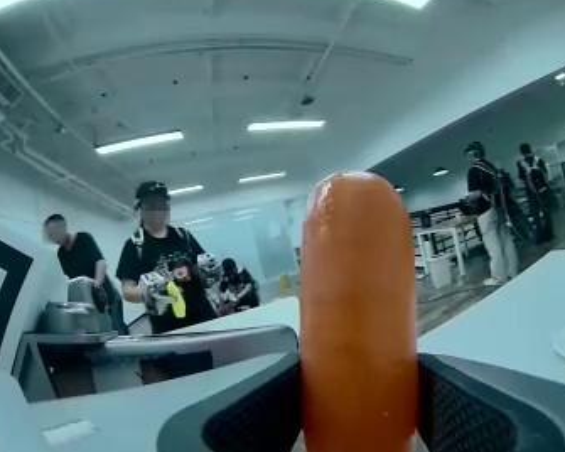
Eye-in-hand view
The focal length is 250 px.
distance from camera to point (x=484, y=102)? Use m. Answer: 2.123m
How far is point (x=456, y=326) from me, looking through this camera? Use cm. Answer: 49.0cm
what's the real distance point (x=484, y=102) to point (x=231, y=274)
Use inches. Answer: 156.8in
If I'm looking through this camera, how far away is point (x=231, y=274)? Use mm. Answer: 3706mm
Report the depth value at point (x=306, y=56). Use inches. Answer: 125.4in
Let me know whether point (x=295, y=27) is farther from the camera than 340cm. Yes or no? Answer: no
